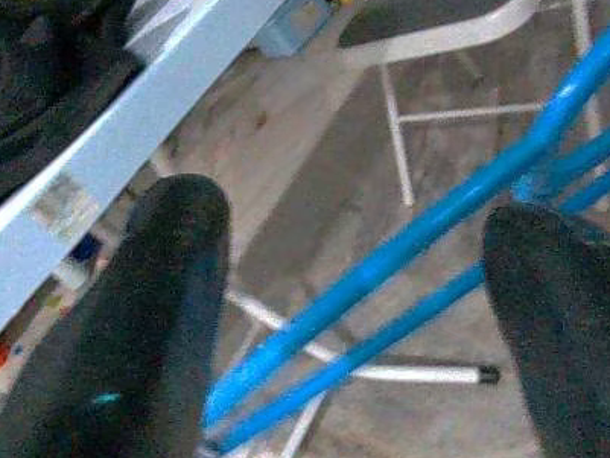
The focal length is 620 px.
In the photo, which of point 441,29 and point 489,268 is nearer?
point 489,268

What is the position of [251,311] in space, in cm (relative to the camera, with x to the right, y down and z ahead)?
(-7.7, 11.8, 91.4)

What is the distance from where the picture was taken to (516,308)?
0.292 ft

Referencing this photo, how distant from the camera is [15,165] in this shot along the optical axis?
1.282 ft

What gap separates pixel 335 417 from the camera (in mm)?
1057

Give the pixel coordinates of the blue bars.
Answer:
[559,139]

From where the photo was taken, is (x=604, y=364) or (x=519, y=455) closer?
(x=604, y=364)

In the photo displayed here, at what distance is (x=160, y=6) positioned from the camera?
576mm

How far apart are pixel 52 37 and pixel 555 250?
41.8 centimetres

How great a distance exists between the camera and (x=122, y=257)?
78 millimetres

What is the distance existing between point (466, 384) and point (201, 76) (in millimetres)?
681

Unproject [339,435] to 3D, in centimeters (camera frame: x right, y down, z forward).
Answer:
(5.7, 33.4, 102.9)

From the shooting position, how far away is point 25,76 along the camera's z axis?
1.302 feet

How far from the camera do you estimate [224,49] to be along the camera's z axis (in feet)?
1.542

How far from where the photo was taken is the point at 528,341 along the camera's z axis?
0.085m

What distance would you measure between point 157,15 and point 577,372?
55.3cm

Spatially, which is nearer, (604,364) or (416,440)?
(604,364)
